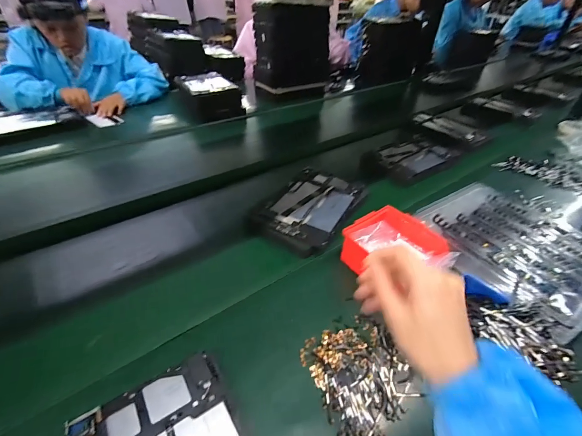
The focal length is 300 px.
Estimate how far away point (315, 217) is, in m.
0.618
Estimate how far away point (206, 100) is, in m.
0.991
